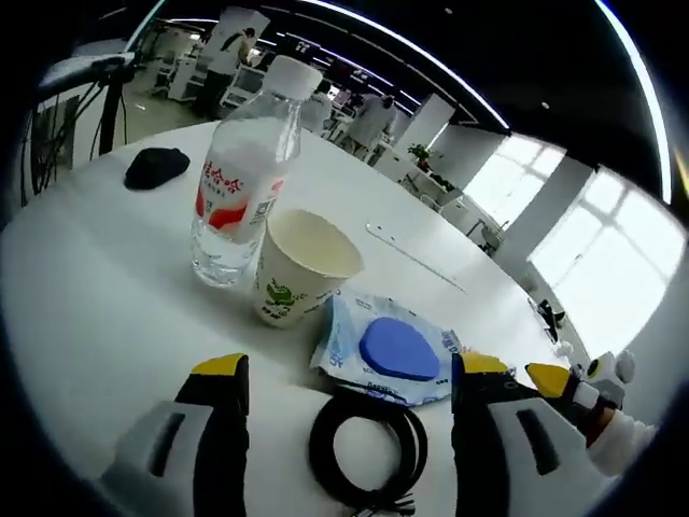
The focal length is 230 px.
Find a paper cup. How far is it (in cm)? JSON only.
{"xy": [293, 280], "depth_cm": 14.0}
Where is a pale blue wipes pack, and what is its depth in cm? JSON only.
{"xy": [352, 309], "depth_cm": 22.7}
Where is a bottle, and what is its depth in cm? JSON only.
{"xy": [254, 145], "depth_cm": 10.7}
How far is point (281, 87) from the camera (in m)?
0.09
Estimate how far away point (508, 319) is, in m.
0.56
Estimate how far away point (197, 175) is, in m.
0.25
